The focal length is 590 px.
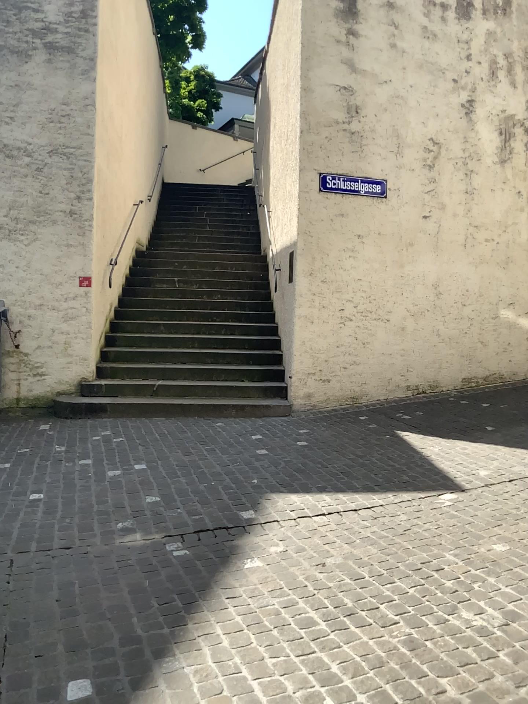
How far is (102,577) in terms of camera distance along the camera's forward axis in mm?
2996

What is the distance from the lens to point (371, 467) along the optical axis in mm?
4820

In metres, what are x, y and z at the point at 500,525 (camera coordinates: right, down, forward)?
(1.44, 1.08, 3.60)

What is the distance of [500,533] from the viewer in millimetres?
3461

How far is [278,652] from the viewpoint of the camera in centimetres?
231

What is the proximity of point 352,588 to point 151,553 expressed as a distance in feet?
3.81

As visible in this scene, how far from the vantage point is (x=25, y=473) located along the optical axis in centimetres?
466

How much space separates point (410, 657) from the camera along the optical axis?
2287 millimetres

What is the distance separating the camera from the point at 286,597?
277 centimetres

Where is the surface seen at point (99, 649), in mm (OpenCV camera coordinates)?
(-666, 1199, 2348)

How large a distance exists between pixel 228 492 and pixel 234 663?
2106 mm

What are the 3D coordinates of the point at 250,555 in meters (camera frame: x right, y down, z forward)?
(-0.08, 1.14, 3.25)

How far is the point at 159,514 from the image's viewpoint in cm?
390

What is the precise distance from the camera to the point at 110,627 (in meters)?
2.52
